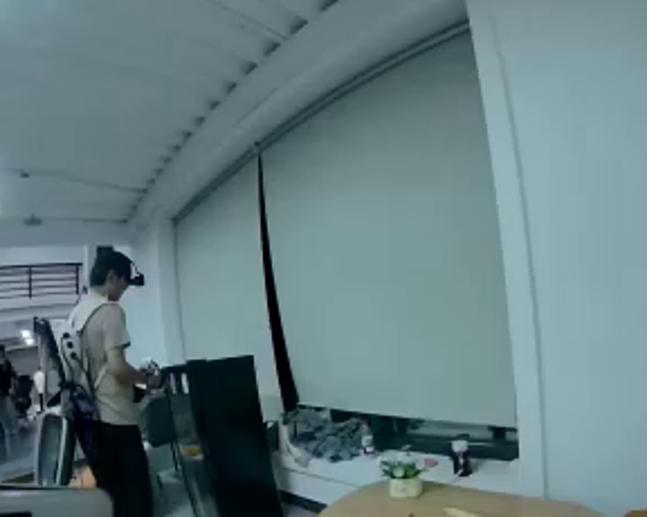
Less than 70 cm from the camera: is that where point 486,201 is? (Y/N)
N
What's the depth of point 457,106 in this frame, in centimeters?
149.1
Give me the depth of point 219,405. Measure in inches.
71.2
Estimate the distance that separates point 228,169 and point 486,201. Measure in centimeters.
233.4
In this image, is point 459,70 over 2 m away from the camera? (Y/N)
N
